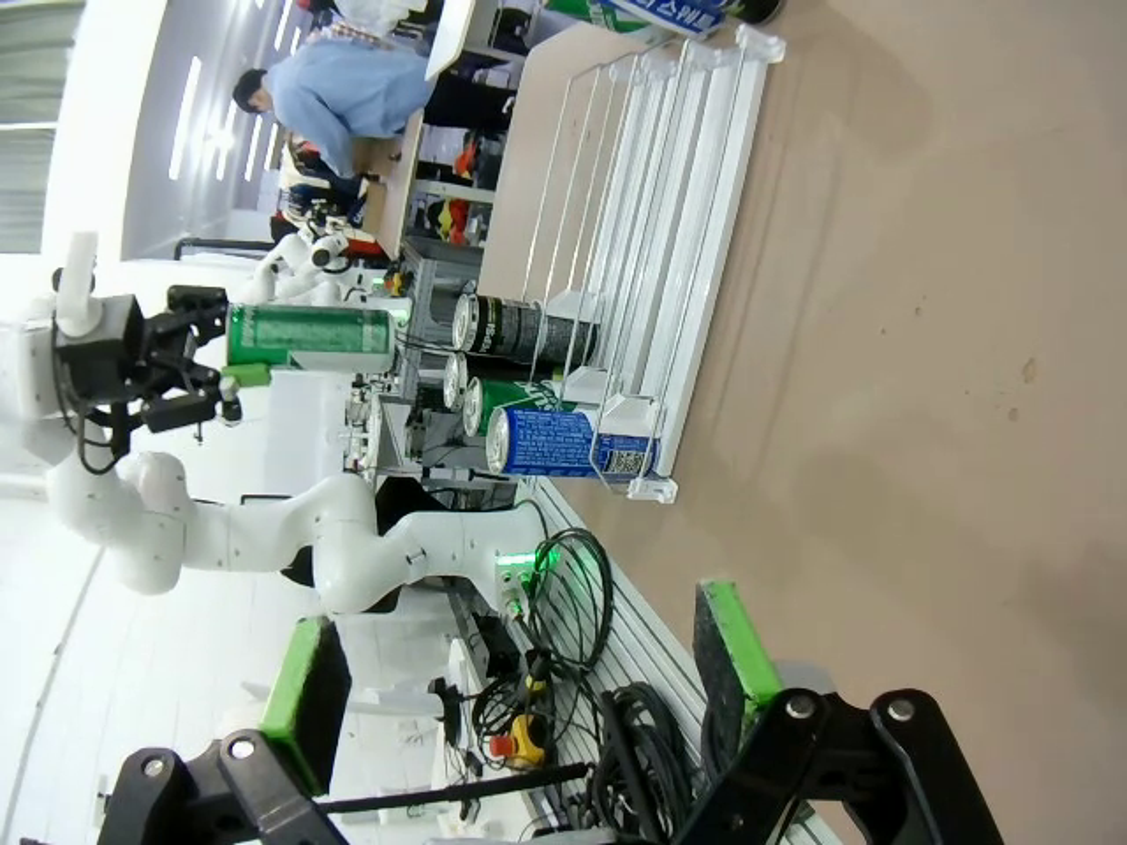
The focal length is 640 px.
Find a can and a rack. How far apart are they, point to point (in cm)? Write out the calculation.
Can: pixel (530, 440), depth ~ 47.7 cm
Rack: pixel (652, 176), depth ~ 56.8 cm
Difference in the image plane ~ 27.1 cm
Depth difference = 56.8 - 47.7 = 9.1 cm
Total distance = sqrt(difference in the image plane**2 + depth difference**2) = sqrt(27.1**2 + 9.1**2) = 28.6 cm
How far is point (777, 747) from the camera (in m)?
0.086
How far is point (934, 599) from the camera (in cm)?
28.6
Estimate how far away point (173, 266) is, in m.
3.412
